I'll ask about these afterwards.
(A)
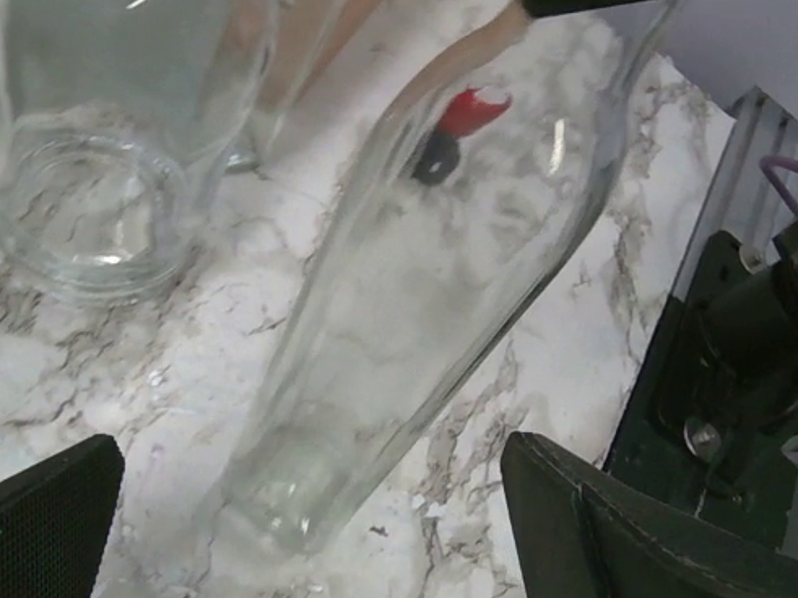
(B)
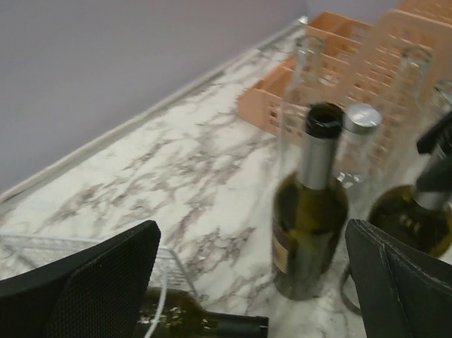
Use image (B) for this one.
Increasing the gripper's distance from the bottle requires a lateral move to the left.
